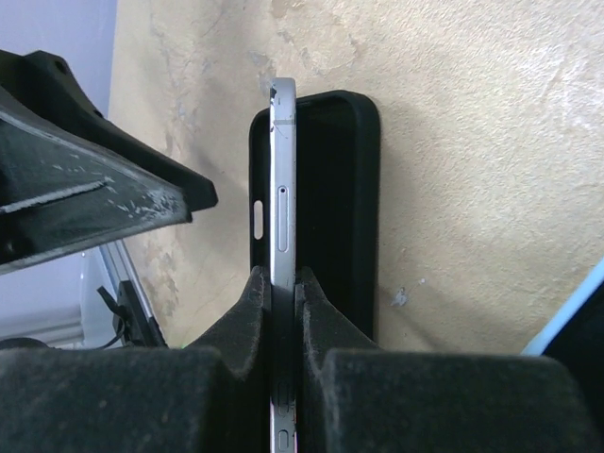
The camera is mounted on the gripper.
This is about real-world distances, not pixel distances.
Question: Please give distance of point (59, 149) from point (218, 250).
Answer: Around 12.2 centimetres.

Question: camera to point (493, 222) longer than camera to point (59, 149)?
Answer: No.

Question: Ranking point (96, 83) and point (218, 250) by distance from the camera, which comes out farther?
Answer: Point (96, 83).

